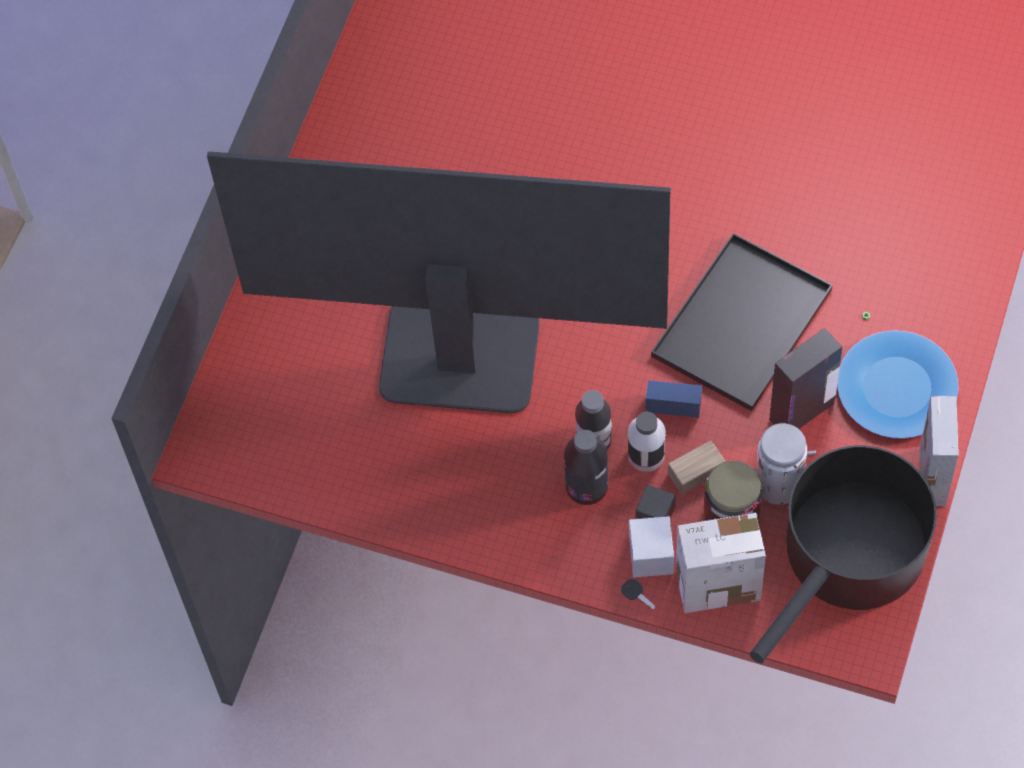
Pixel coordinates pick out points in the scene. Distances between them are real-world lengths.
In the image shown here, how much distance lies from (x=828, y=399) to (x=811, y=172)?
39.6 cm

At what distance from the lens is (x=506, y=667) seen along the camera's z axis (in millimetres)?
4706

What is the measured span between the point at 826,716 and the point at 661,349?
3.240 feet

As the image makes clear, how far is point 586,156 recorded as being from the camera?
4.097m

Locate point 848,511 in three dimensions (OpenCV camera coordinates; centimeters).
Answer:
(47.1, 17.8, 381.4)

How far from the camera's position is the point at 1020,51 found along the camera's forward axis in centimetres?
415.1

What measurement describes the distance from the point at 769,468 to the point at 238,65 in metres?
1.938

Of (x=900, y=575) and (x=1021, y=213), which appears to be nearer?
(x=900, y=575)

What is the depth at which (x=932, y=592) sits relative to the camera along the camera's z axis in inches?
186.53

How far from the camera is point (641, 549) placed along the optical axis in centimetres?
373.8

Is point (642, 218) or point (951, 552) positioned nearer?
point (642, 218)

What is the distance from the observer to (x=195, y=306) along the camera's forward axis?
386.6cm

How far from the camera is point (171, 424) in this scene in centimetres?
390.7

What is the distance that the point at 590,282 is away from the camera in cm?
370.0

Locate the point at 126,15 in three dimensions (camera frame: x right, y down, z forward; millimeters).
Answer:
(-757, -724, 5352)

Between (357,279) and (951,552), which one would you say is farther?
(951,552)

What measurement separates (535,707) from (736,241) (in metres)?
1.048
